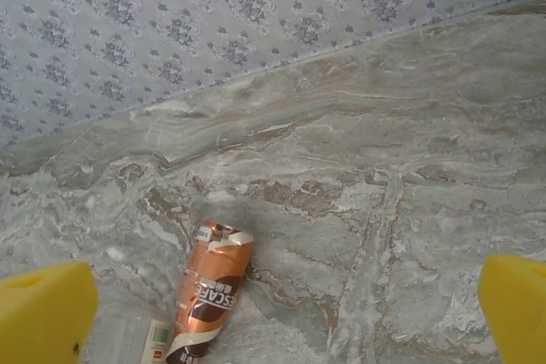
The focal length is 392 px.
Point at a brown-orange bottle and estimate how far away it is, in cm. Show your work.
Position in the image: (210, 293)
Endpoints: (178, 290), (234, 305)
Size in pixels = √((234 − 178)² + (305 − 290)²) = 58 px
True size ≈ 5.7 cm
Distance = focal length × true size ÷ size in pixels = 392 × 5.7 ÷ 58 = 38.5 cm
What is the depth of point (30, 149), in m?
0.709
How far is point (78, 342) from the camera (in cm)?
8.8
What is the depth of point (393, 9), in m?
0.547
